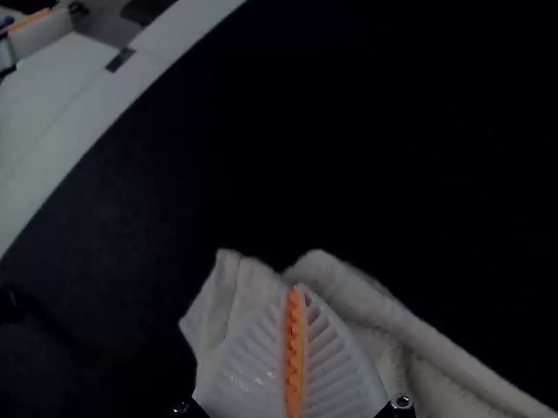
What's the distance from my viewpoint to the spot at pixel (431, 353) in cm? A rough figure will do. Write numbers in words. twenty-five centimetres
what is distance of the point at pixel (121, 60) to the camera
Report lengths in cm. A rough figure will do. Write numbers in words. sixty-three centimetres
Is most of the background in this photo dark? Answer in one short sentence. Yes, most of the background is dark.
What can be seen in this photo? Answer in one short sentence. A pale cloth, a white ribbed gripper finger with an orange strip, a dark surface and part of a white curved object are in view.
Estimate depth: the spot at pixel (123, 102). Report lengths in cm. A rough figure will do. Write numbers in words. fifty-four centimetres
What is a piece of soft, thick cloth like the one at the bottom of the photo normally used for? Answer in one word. Drying
Taking depth into account, what's the distance between the point at pixel (121, 60) and the spot at pixel (71, 154) in cm? A rough figure will do. Write numbers in words. eighteen centimetres
